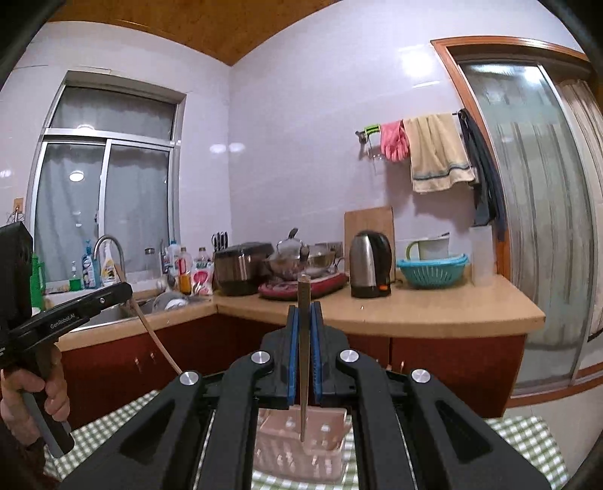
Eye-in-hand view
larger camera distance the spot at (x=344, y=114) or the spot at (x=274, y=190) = spot at (x=274, y=190)
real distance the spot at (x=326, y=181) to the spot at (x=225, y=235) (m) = 0.67
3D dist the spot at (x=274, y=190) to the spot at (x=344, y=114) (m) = 0.66
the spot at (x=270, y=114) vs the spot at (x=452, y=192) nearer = spot at (x=452, y=192)
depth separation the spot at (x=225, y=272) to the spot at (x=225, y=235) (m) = 0.27
